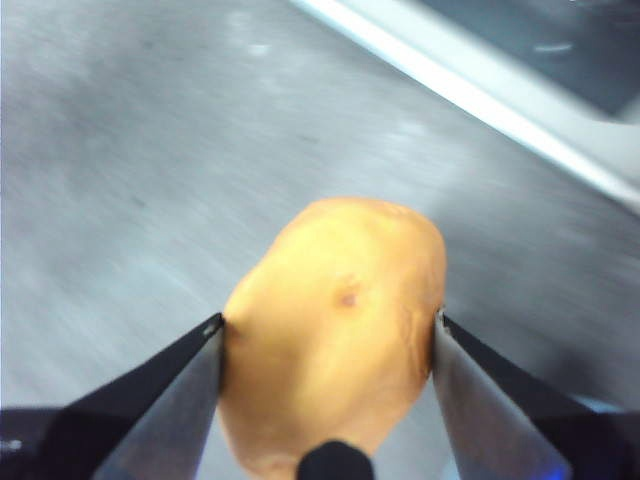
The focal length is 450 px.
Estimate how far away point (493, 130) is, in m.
0.288
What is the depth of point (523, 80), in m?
0.234
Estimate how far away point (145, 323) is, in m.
0.283
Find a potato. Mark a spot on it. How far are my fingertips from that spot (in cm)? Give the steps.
Where the fingertips would meet: at (327, 325), depth: about 13.4 cm
Potato: at (330, 319), depth: about 11.5 cm
Ahead = object depth - fingertip depth = 11.5 - 13.4 = -1.9 cm
Right of the fingertips: about 0.1 cm
Down from the fingertips: about -0.5 cm
Straight-line distance = sqrt(ahead^2 + right^2 + down^2) = sqrt((-1.9)^2 + 0.1^2 + (-0.5)^2) = 2.0 cm
